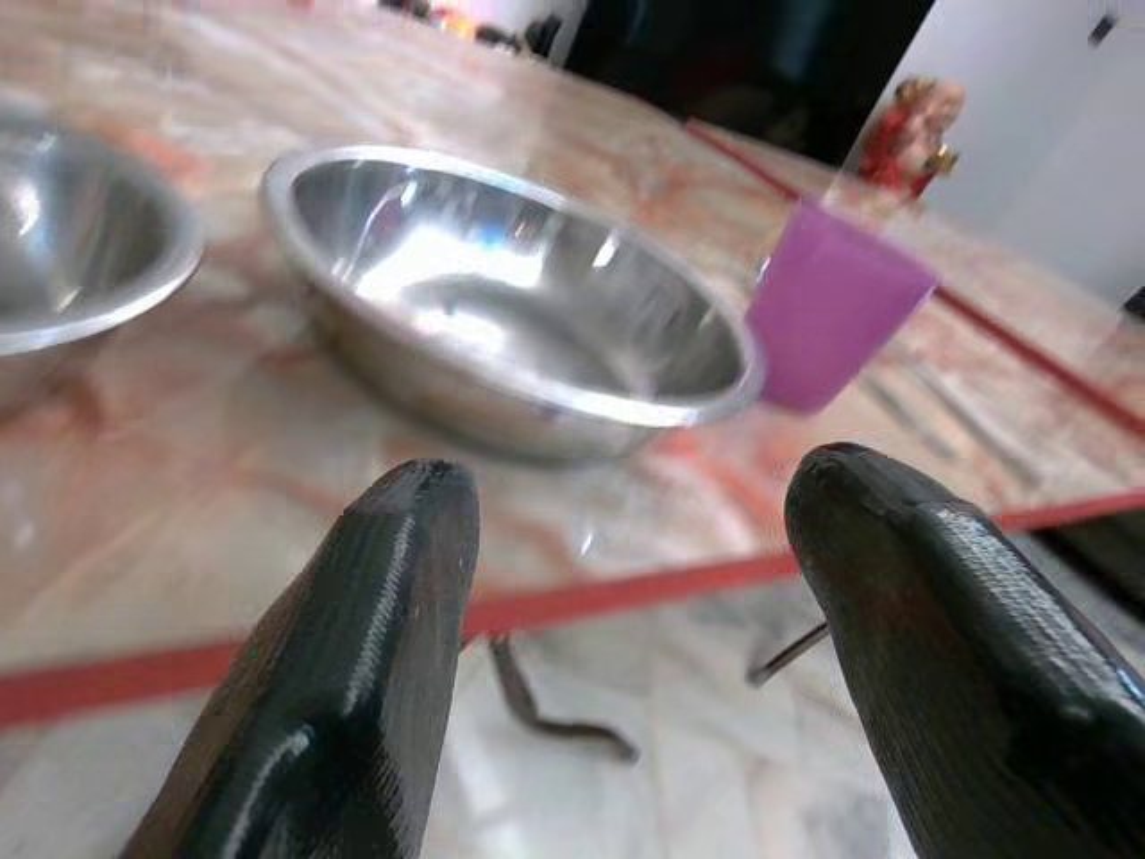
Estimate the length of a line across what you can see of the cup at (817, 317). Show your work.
Real size ≈ 6.1 cm
Edges: (759, 283), (876, 351)
Size in pixels = √((876 − 759)² + (351 − 283)²) = 135 px
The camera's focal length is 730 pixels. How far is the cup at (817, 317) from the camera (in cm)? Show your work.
Depth = focal length × real size / size in pixels = 730 × 6.1 / 135 = 33.0 cm
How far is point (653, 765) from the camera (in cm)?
101.1
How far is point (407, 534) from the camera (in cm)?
7.2
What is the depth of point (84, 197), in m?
0.18
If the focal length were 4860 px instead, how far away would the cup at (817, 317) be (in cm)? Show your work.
Depth = focal length × real size / size in pixels = 4860 × 6.1 / 135 = 219.6 cm
